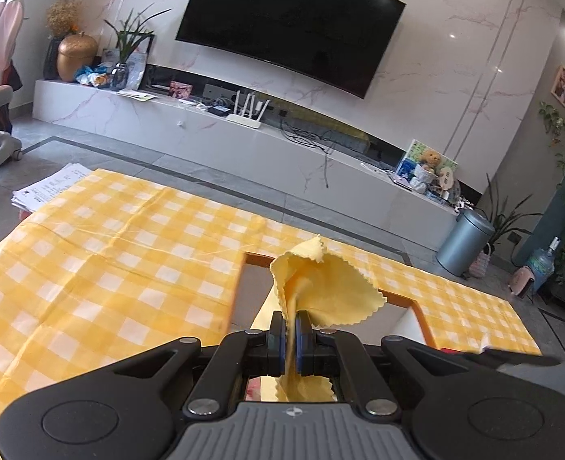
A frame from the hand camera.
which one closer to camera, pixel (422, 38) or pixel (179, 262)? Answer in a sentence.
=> Between pixel (422, 38) and pixel (179, 262), the lens is nearest to pixel (179, 262).
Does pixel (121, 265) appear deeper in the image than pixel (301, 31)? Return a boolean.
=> False
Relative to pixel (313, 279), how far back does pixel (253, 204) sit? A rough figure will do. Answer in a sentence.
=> Taking pixel (313, 279) as the reference, pixel (253, 204) is farther away by 133 centimetres.
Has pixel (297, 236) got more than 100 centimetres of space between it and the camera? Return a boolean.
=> False
